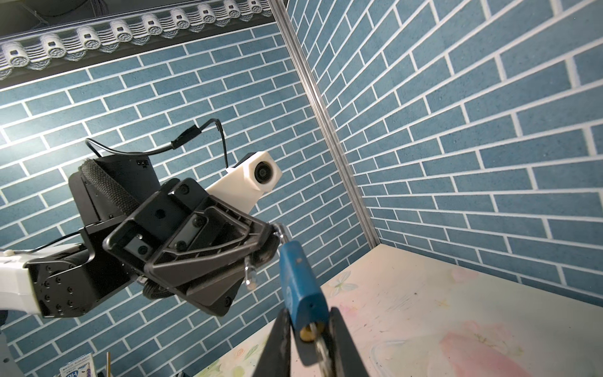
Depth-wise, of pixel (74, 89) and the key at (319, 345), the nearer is the key at (319, 345).
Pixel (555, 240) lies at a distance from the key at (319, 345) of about 0.471 m.
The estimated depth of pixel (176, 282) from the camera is 0.130 m.
